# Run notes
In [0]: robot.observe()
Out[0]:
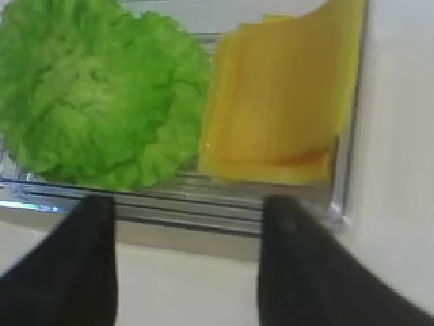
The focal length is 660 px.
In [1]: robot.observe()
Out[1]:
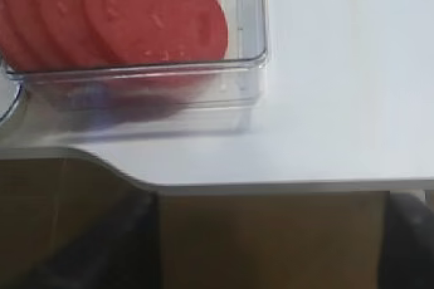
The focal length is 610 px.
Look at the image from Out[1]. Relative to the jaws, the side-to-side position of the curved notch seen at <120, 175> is 8.4 centimetres to the left.
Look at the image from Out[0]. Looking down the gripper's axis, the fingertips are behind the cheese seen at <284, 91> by 20.7 centimetres.
